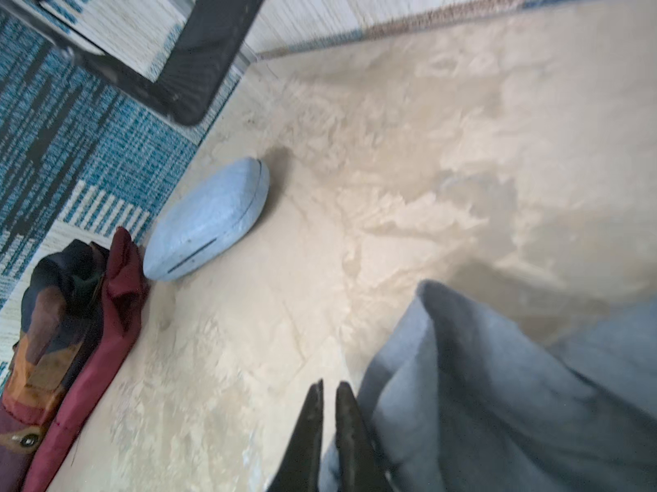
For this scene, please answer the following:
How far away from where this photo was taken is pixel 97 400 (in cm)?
28.6

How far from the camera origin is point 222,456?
14.4cm

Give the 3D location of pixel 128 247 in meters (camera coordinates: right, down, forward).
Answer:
(-0.289, 0.002, 0.402)

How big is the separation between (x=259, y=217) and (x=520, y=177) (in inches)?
6.63

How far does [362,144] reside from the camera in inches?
6.52

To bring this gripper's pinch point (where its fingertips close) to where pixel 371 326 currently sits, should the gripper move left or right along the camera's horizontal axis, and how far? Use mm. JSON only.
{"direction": "right", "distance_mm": 18}

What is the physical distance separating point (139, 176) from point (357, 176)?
1.525 ft

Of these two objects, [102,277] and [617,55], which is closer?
[617,55]

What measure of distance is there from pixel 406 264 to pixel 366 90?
4.97 inches

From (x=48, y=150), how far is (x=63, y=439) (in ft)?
1.188

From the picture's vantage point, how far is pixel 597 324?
0.234 ft

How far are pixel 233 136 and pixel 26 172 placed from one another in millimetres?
326

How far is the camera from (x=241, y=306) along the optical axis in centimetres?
18.5

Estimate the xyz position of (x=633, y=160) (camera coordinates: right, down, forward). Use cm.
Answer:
(9.0, -2.4, 8.0)

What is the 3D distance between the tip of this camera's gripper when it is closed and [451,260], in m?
0.065

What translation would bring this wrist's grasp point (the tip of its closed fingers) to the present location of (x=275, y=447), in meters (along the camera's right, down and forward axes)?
(-0.023, 0.035, 0.030)

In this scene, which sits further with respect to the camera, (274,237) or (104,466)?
(104,466)

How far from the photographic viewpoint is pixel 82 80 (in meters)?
0.391

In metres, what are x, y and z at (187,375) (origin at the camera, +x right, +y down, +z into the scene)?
(-0.098, 0.085, 0.195)

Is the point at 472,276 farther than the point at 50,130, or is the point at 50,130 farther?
the point at 50,130

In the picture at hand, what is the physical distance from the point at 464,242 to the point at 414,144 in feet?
0.194

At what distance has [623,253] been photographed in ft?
0.244

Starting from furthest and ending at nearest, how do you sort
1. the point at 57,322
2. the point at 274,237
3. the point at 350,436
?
the point at 57,322
the point at 274,237
the point at 350,436

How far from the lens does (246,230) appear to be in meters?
0.199

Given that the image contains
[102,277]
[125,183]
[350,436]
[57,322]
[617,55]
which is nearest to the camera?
[350,436]

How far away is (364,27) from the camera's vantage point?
0.237 meters

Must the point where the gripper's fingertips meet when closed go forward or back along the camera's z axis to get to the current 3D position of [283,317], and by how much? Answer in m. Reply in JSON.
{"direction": "forward", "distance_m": 0.059}
